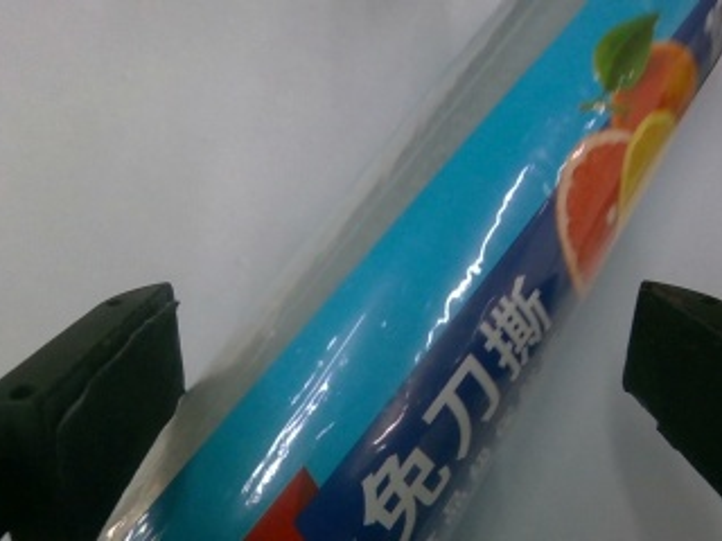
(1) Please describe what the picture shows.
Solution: The picture shows a glossy wrapped roll with a light blue and dark blue label bearing white Chinese characters and images of citrus fruit, lying diagonally on a pale surface between two dark gripper fingers.
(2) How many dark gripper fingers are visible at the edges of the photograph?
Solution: Two dark gripper fingers are visible.
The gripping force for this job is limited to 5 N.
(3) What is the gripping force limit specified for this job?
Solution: 5 N.
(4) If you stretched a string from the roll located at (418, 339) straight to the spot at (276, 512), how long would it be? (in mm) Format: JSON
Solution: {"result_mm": 35}
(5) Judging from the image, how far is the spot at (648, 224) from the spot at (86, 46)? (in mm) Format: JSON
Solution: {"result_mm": 217}
